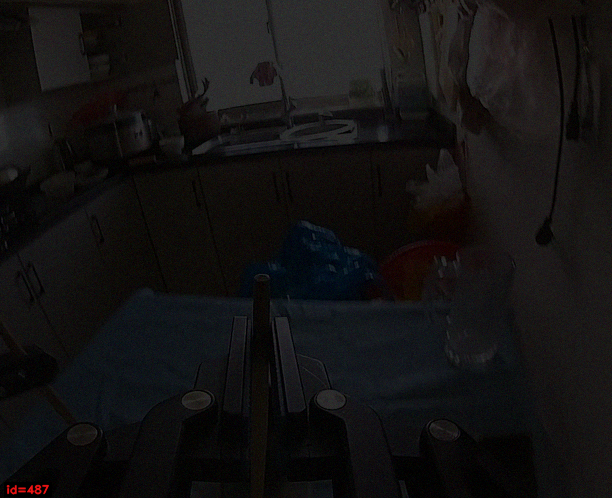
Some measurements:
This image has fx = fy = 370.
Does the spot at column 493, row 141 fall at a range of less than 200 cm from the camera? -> Yes
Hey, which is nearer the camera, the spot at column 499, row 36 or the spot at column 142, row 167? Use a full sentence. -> When the spot at column 499, row 36 and the spot at column 142, row 167 are compared by distance to the camera, the closer is the spot at column 499, row 36.
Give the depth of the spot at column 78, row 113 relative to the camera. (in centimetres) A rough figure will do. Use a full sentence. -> From where the picture was taken, the spot at column 78, row 113 is about 165 cm away.
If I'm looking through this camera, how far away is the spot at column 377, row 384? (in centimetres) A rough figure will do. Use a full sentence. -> The distance from the camera to the spot at column 377, row 384 is 46 cm.
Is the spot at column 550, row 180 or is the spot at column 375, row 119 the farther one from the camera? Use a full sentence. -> Of the spot at column 550, row 180 and the spot at column 375, row 119, the camera is farther from the spot at column 375, row 119.
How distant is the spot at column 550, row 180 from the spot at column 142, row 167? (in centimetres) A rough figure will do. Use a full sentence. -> Between the spot at column 142, row 167 and the spot at column 550, row 180, the distance is 157 cm.
